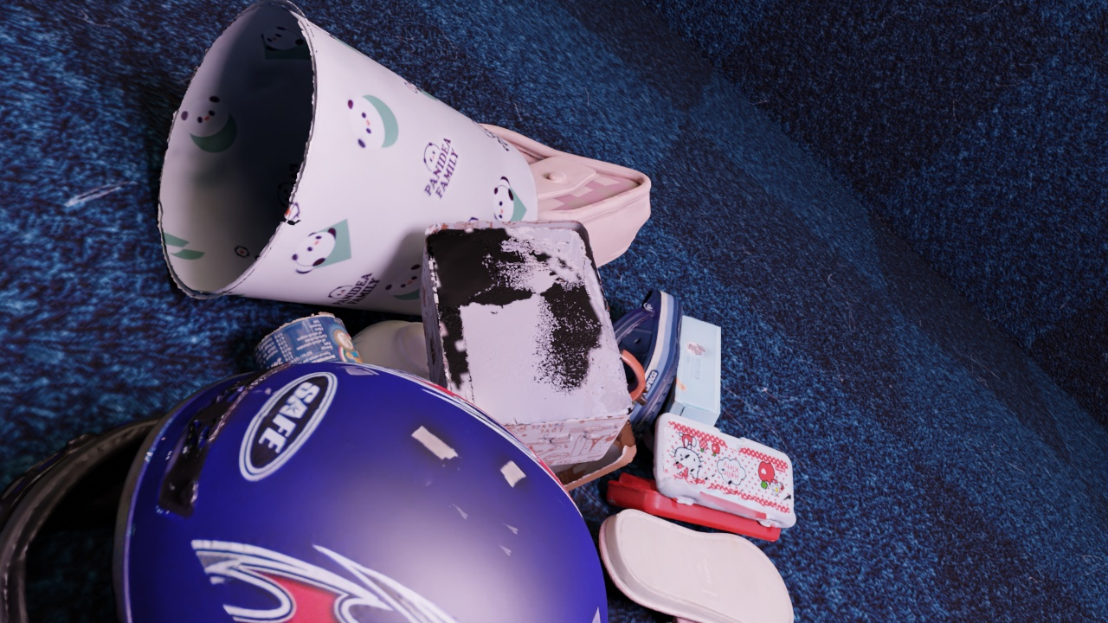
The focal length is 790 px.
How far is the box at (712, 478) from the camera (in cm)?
80.5
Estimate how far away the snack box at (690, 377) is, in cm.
89.0
